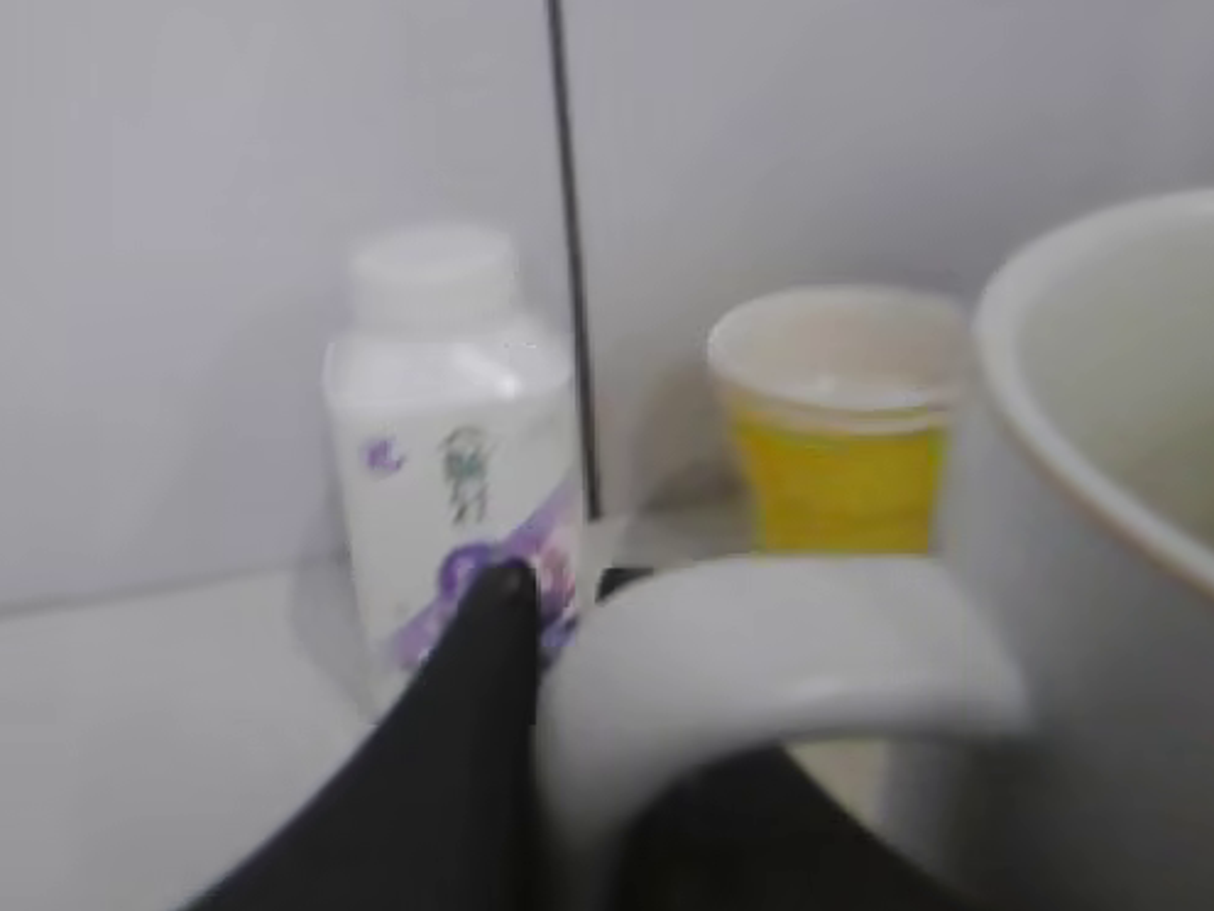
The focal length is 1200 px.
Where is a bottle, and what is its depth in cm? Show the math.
Pixel: (446, 383)
Opposite edges: (340, 479), (577, 441)
Span in pixels = √((577 - 340)² + (479 - 441)²) = 240 px
Real span ≈ 5.5 cm
Distance from the camera = focal length × real span / span in pixels = 1200 × 5.5 / 240 = 27.5 cm
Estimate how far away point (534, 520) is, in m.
0.279
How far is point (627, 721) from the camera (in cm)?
8.0
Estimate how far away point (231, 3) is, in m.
0.320
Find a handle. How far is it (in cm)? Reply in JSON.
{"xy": [615, 728], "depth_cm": 8.0}
